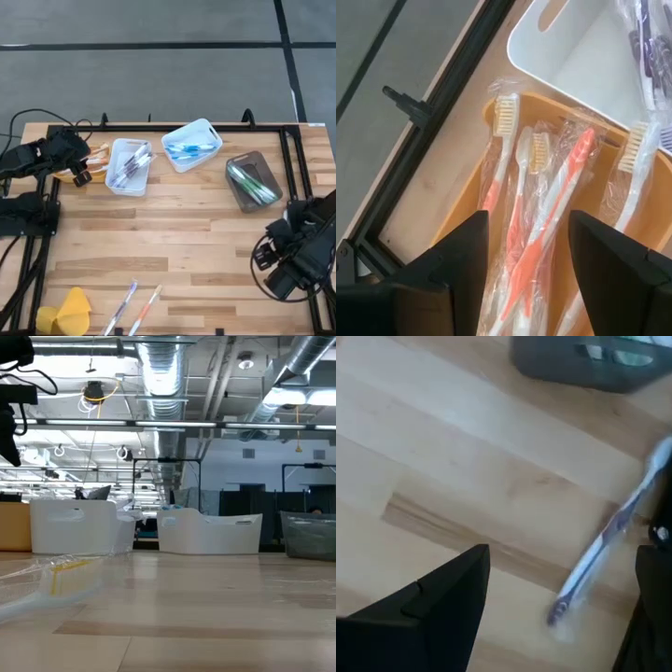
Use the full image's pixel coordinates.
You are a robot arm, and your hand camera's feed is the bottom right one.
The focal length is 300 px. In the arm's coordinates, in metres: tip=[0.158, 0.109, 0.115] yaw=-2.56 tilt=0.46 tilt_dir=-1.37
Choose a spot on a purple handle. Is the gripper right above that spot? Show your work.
Purple handle: at (610, 527)
Where the gripper would land: (516, 540)
Offset right in the image ≈ 0.079 m
Offset up in the image ≈ 0.010 m
Image right, in the arm's axes = (cos(yaw), sin(yaw)) = (cos(-2.56), sin(-2.56)) = (-0.836, -0.549)
Image up, in the arm's axes = (-sin(yaw), cos(yaw)) = (0.549, -0.836)
Move = offset right · image right + offset up · image up = 0.079 · (-0.836, -0.549) + 0.010 · (0.549, -0.836) = (-0.061, -0.052) m
New position = tip + move = (0.158, 0.109) + (-0.061, -0.052) = (0.097, 0.057) m
Length of the move = √((-0.061)² + (-0.052)²) = 0.080 m
Lined up (within 0.02 m)? 0.080 ≥ 0.02, so no
